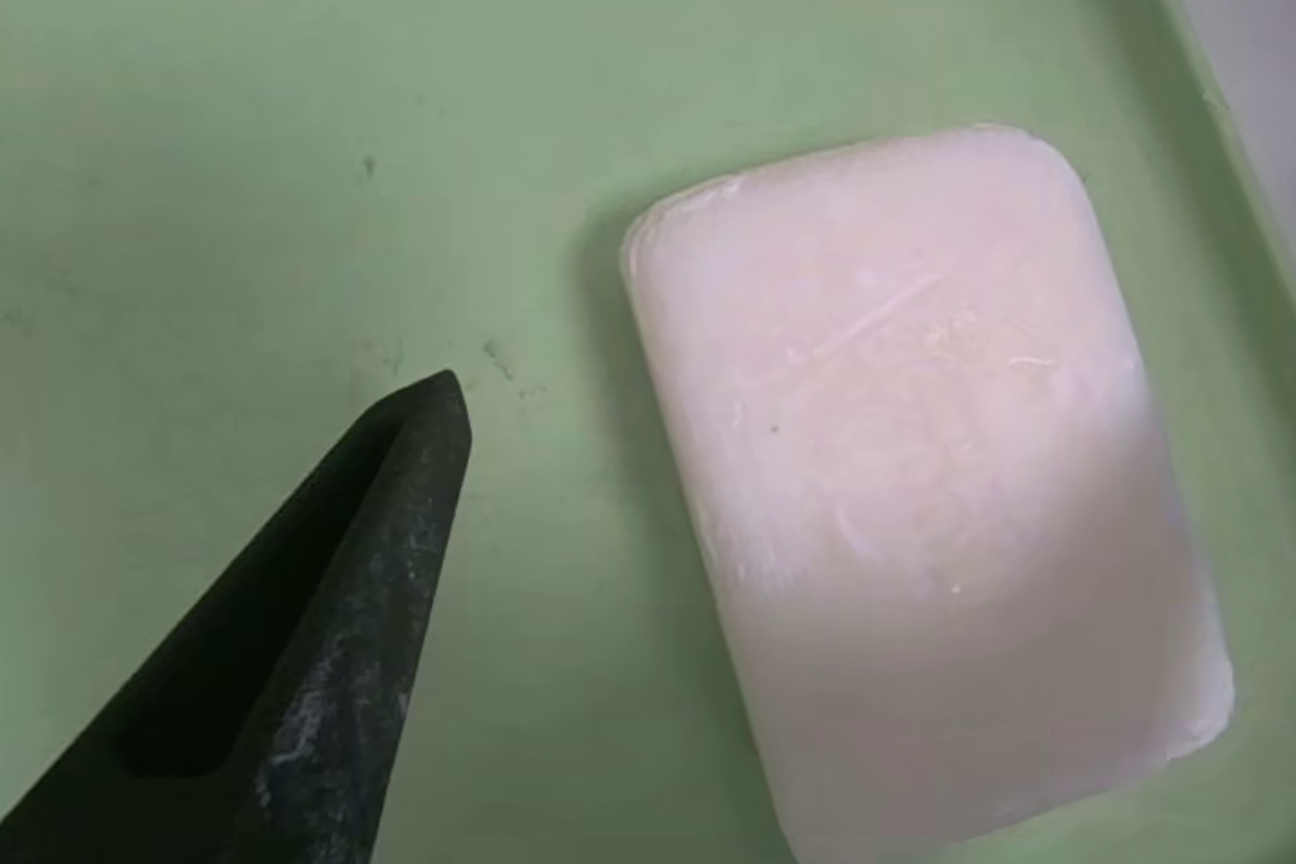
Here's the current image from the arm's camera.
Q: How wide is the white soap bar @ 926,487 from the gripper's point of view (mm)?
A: The width of the white soap bar @ 926,487 is 60 millimetres.
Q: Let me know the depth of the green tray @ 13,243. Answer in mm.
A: The z-distance from the camera to the green tray @ 13,243 is 159 millimetres.
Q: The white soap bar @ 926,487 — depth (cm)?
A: The white soap bar @ 926,487 is at a depth of 14.2 centimetres.
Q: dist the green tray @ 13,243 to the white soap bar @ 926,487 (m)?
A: The estimated distance from the white soap bar @ 926,487 to the green tray @ 13,243 is 0.128 metres.
